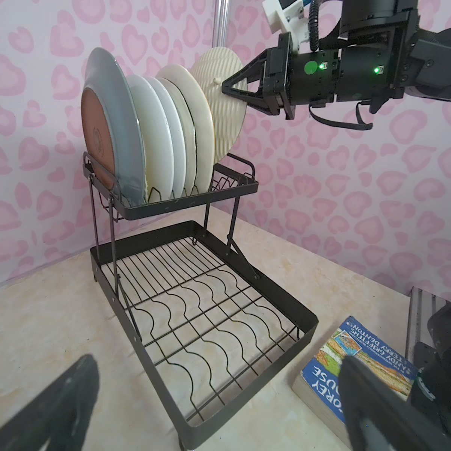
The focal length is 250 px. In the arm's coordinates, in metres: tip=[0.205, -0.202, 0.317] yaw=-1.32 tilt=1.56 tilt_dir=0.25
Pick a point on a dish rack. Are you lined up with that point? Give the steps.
Dish rack: pixel (216, 327)
Where the gripper would land if lowered vertically: below the image
Gap right in the image ~ 0.038 m
Gap up in the image ~ 0.277 m
Image right, in the arm's axes = (cos(yaw), sin(yaw)) = (cos(-1.32), sin(-1.32)) = (0.248, -0.969)
Image up, in the arm's axes = (-sin(yaw), cos(yaw)) = (0.969, 0.248)
Move = gap right * image right + gap up * image up = 0.038 * (0.248, -0.969) + 0.277 * (0.969, 0.248) = (0.278, 0.032) m
New position = tip + move = (0.205, -0.202) + (0.278, 0.032) = (0.483, -0.170) m
Length of the move = sqrt(0.278**2 + 0.032**2) = 0.280 m
Lined up (within 0.02 m)? 0.280 >= 0.02, so no
